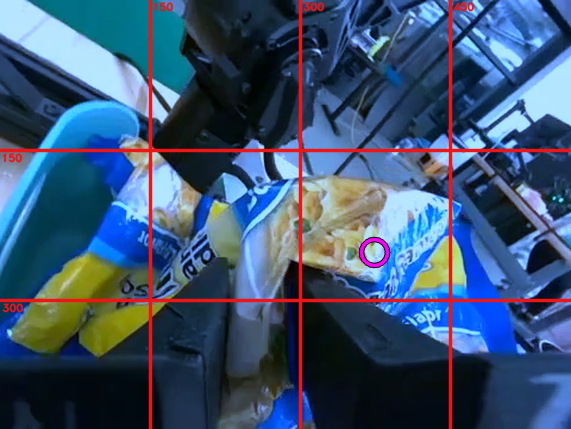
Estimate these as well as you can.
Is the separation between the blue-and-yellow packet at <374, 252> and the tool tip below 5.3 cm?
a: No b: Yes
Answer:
b
